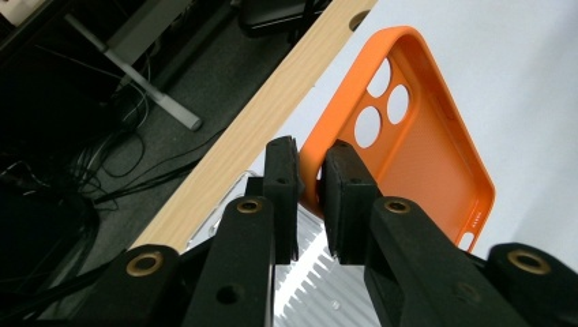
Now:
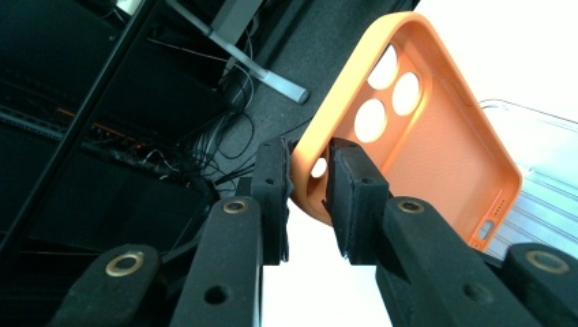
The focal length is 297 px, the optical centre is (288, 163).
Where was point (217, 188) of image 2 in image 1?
[96, 207]
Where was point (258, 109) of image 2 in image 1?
[150, 130]
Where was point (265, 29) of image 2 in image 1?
[166, 54]
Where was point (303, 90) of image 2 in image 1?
[197, 119]
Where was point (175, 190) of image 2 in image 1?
[43, 207]
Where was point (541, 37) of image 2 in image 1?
[301, 132]
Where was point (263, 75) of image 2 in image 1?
[159, 98]
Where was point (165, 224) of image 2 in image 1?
[24, 246]
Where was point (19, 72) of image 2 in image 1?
out of view
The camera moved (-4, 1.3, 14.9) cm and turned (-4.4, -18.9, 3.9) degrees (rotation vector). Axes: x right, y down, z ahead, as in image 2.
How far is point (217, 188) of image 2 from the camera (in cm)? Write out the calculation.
Match in image 1: (96, 207)
Lens distortion: small
Corrected for the turn = (96, 207) rotated by (4.4, 18.9, -3.9) degrees = (217, 188)
Parallax in x = 217 - 217 = 0 px, too small to triangulate
Depth ~ 150.8 cm
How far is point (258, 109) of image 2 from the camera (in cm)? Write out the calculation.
Match in image 1: (150, 130)
Lens distortion: small
Corrected for the turn = (150, 130) rotated by (4.4, 18.9, -3.9) degrees = (253, 116)
Parallax in y = 116 - 109 = 7 px, too small to triangulate
Depth ~ 152.7 cm
